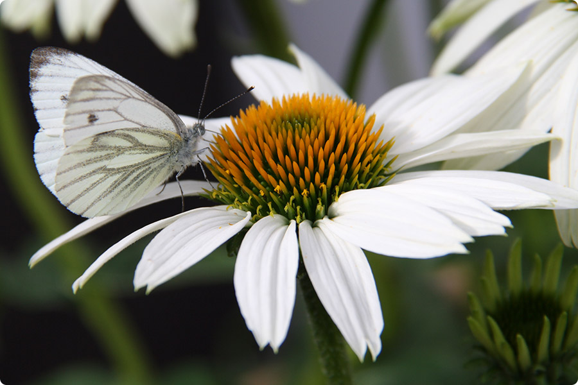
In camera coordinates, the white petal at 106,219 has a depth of 12.0 centimetres.
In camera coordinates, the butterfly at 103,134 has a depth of 12.4 centimetres.
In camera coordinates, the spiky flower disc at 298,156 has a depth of 11.9 centimetres.
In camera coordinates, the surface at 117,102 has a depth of 12.3 centimetres.
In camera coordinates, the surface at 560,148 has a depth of 11.2 centimetres.
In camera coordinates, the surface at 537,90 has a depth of 11.8 centimetres.
